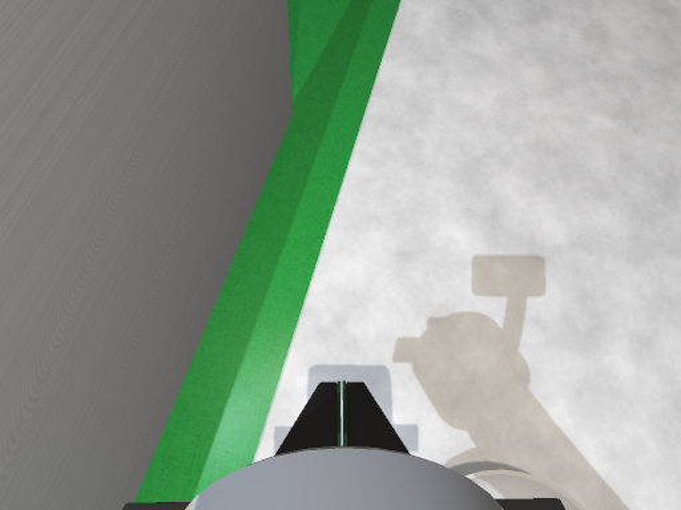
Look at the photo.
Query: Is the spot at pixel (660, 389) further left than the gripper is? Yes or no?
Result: no
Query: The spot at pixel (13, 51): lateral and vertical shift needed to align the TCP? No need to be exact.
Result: 28 centimeters left, 12 centimeters up
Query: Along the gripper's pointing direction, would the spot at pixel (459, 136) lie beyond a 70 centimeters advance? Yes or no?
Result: no
